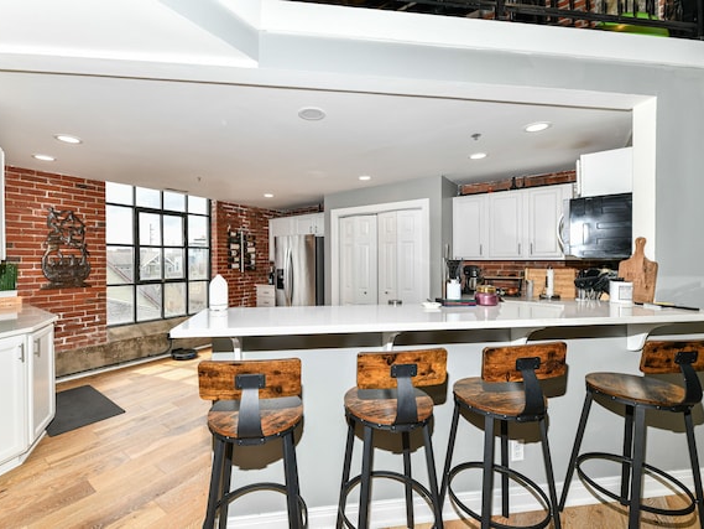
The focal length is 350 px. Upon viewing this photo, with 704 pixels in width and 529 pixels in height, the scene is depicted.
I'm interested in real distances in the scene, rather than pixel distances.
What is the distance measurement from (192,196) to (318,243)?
2030mm

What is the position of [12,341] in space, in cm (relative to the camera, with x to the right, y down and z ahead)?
(-222, 50, 220)

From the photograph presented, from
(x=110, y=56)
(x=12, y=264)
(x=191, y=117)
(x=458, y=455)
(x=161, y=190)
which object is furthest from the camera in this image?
(x=161, y=190)

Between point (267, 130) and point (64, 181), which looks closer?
point (267, 130)

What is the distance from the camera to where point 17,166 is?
347cm

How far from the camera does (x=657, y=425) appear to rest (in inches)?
82.9

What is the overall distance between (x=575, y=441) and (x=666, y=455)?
31.2 inches

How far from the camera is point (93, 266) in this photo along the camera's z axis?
4167 mm

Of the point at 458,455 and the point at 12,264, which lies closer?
the point at 458,455

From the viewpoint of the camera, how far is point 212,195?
192 inches

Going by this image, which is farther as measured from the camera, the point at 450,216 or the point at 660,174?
the point at 450,216

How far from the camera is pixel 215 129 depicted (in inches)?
99.7

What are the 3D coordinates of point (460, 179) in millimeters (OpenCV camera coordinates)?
(1279, -1010, 4206)

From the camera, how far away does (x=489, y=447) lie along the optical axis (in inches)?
58.9

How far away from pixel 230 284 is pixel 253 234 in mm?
964

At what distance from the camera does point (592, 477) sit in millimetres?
2065

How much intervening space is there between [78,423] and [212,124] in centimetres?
266

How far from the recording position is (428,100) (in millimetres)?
2168

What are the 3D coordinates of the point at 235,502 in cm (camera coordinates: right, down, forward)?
(-57, 116, 169)

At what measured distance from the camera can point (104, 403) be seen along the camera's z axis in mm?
3208

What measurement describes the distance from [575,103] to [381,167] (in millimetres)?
1866

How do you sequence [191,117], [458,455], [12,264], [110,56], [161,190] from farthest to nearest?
1. [161,190]
2. [12,264]
3. [191,117]
4. [458,455]
5. [110,56]

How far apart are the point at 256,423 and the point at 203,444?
1.73 m
